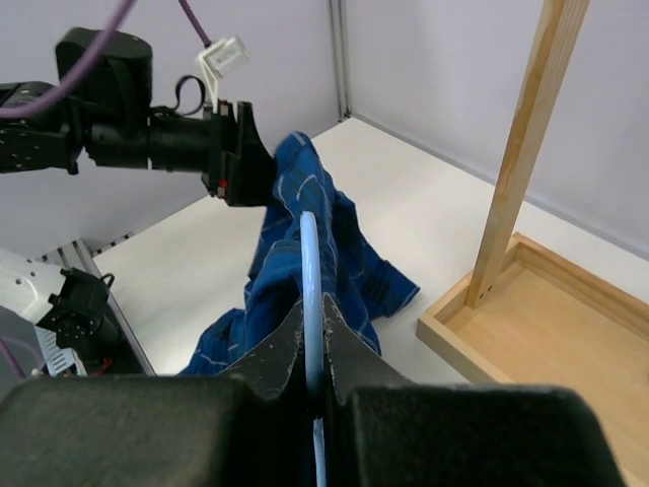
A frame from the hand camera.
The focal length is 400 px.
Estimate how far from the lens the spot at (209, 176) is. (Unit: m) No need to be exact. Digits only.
0.39
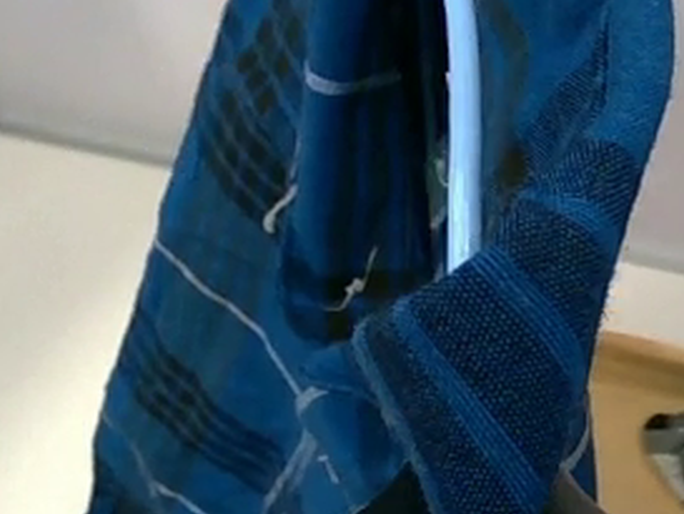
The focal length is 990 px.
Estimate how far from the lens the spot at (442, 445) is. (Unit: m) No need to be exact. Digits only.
0.10
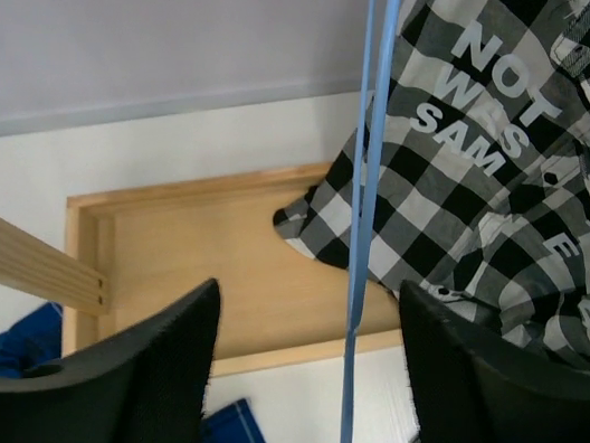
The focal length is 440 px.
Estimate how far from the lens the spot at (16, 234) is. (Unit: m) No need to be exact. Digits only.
0.37
